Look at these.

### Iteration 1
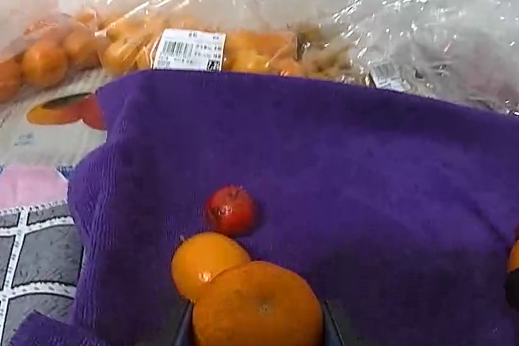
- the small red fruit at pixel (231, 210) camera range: 17.0 cm

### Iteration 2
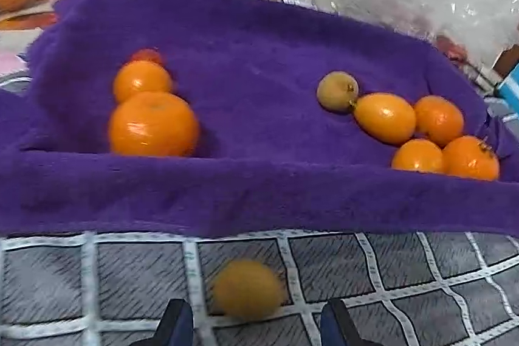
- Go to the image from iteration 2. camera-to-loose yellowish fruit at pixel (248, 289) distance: 13.2 cm
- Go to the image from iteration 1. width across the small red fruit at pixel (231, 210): 2.3 cm
